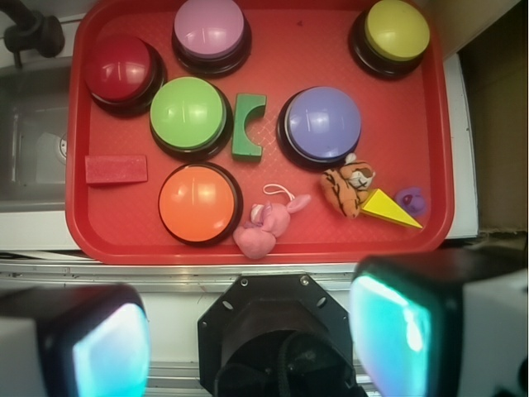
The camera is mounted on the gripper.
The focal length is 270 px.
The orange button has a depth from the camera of 257 mm.
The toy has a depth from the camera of 249 mm.
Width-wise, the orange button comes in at 79 mm.
